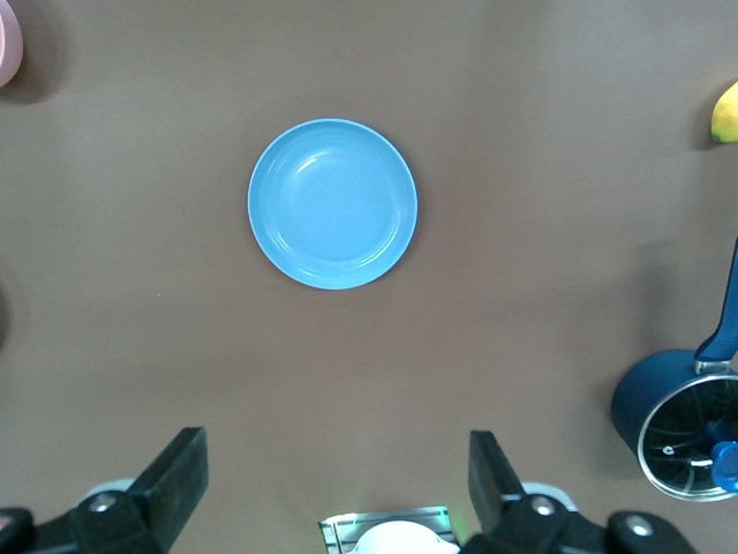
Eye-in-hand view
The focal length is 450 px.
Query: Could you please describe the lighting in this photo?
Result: Soft and fairly even, with faint shadows
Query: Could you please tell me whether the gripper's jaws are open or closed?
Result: The gripper's jaws are open, with a wide gap between them.
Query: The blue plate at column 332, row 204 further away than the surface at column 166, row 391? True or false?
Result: False
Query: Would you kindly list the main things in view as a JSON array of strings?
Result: ["light blue plate", "dark blue pot with a glass lid", "yellow object at the right edge", "pink object at the top left corner", "black gripper jaws"]
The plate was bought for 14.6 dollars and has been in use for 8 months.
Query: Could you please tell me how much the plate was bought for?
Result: 14.6 dollars
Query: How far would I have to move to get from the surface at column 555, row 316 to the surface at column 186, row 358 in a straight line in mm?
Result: Somewhere around 497 millimetres.
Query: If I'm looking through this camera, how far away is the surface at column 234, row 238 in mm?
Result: Maybe 563 millimetres.
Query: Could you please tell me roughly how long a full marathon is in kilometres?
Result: About 42 kilometres
